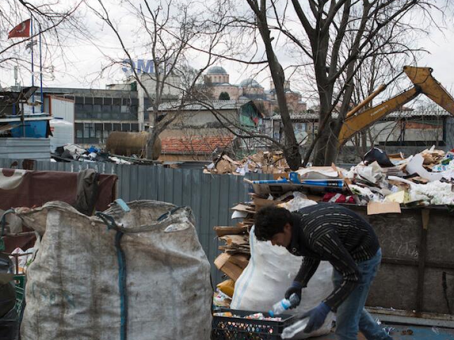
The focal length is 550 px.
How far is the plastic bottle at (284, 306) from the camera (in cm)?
389.6
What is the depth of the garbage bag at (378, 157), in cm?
685.9
